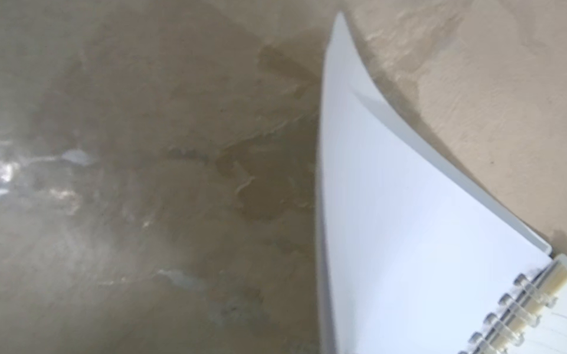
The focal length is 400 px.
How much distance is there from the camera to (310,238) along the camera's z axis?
11.9 cm

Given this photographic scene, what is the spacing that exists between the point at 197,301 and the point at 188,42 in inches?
2.67

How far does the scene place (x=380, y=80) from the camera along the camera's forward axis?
10.1cm

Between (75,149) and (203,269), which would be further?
(203,269)

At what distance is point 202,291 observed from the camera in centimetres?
11.8

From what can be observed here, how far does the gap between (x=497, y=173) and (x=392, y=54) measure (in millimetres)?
60

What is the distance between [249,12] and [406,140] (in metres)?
0.054

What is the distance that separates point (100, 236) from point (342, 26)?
0.244 feet

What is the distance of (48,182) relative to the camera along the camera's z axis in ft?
0.313

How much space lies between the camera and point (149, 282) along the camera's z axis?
0.370 ft

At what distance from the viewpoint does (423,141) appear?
113 millimetres

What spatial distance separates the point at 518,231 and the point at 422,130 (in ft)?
0.214

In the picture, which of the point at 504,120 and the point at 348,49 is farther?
the point at 504,120

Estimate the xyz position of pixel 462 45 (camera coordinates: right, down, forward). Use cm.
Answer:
(5.0, -3.4, 10.2)

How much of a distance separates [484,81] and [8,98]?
0.115m

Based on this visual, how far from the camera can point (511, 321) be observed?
0.523 ft

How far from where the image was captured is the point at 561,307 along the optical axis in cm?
16.4

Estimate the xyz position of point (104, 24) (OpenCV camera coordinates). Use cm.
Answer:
(-3.4, -2.8, 8.3)

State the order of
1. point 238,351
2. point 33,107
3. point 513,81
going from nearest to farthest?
1. point 33,107
2. point 513,81
3. point 238,351

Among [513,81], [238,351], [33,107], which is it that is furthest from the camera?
[238,351]

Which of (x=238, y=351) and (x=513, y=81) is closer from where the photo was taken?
(x=513, y=81)

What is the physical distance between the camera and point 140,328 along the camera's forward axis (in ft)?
0.391

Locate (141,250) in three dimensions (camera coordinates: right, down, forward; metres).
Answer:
(-0.034, 0.017, 0.108)
